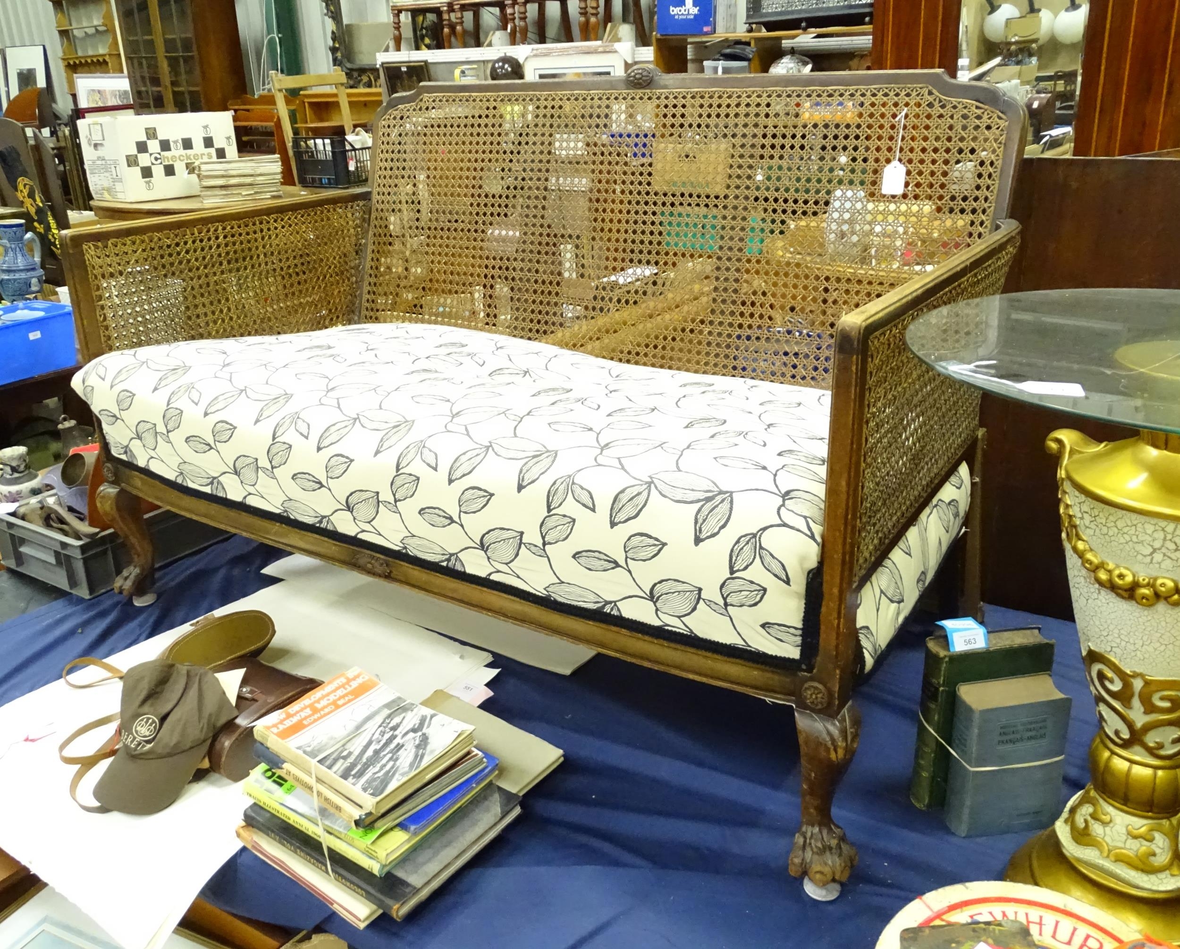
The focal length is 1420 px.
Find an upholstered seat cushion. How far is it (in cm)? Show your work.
Pixel: (519, 472)
Edge pixels: (80, 373), (937, 556)
Size in pixels = √((937 - 80)² + (556 - 373)²) = 876 px
Actual size ≈ 118.7 cm
Depth = focal length × actual size / size in pixels = 1420 × 118.7 / 876 = 192.4 cm
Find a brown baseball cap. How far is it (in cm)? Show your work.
Pixel: (162, 735)
Edge pixels: (123, 812), (196, 666)
Size in pixels = √((196 - 123)² + (812 - 666)²) = 163 px
Actual size ≈ 21.9 cm
Depth = focal length × actual size / size in pixels = 1420 × 21.9 / 163 = 190.8 cm
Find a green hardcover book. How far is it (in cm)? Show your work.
Pixel: (943, 697)
Edge pixels: (910, 798), (1030, 626)
Size in pixels = √((1030 - 910)² + (798 - 626)²) = 210 px
Actual size ≈ 27.5 cm
Depth = focal length × actual size / size in pixels = 1420 × 27.5 / 210 = 186.0 cm
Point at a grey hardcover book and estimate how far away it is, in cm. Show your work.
Pixel: (1007, 756)
Edge pixels: (989, 832), (1024, 676)
Size in pixels = √((1024 - 989)² + (832 - 676)²) = 160 px
Actual size ≈ 20.7 cm
Depth = focal length × actual size / size in pixels = 1420 × 20.7 / 160 = 183.7 cm
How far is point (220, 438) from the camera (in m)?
2.114
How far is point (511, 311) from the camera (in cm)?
255.9
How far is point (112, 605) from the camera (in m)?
2.500
